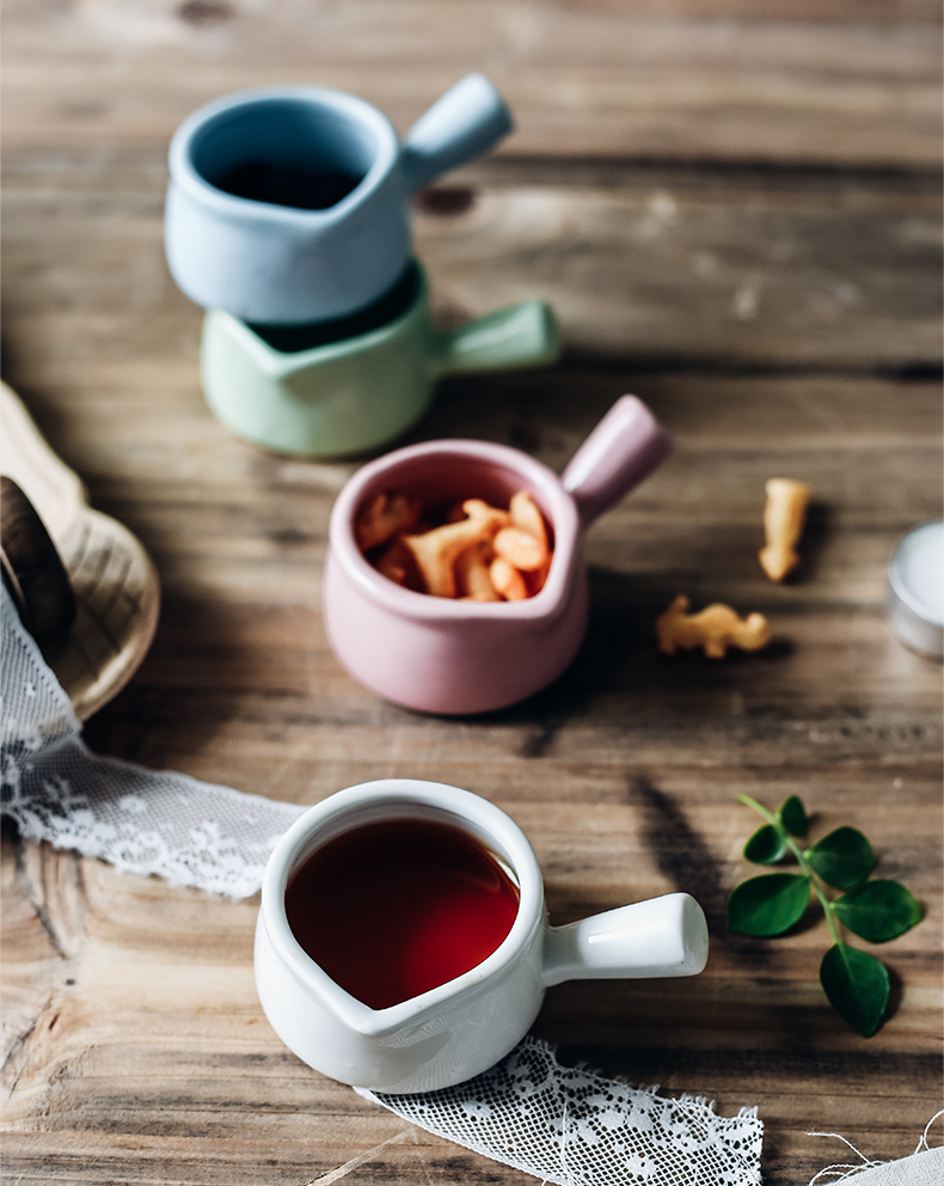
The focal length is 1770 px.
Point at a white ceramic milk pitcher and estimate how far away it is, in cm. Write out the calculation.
Pixel: (470, 997)
Endpoints: (258, 969), (706, 933)
Span in the image = sqrt((706 - 258)^2 + (969 - 933)^2) = 449 px
True span: about 8.9 cm
Distance = focal length * true span / span in the image = 1770 * 8.9 / 449 = 35.1 cm
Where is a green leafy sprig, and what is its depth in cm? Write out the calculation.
Pixel: (847, 910)
Endpoints: (747, 795), (886, 1008)
Span in the image = sqrt((886 - 747)^2 + (1008 - 795)^2) = 254 px
True span: about 5.6 cm
Distance = focal length * true span / span in the image = 1770 * 5.6 / 254 = 39.0 cm
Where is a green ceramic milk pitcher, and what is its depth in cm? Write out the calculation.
Pixel: (355, 367)
Endpoints: (208, 399), (556, 331)
Span in the image = sqrt((556 - 208)^2 + (399 - 331)^2) = 355 px
True span: about 9.3 cm
Distance = focal length * true span / span in the image = 1770 * 9.3 / 355 = 46.4 cm
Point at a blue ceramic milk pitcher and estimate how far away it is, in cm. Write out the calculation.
Pixel: (308, 196)
Endpoints: (167, 256), (507, 110)
Span in the image = sqrt((507 - 167)^2 + (256 - 110)^2) = 370 px
True span: about 9.3 cm
Distance = focal length * true span / span in the image = 1770 * 9.3 / 370 = 44.5 cm
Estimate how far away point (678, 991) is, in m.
0.39
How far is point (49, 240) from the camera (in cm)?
53.4
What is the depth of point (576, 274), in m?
0.53
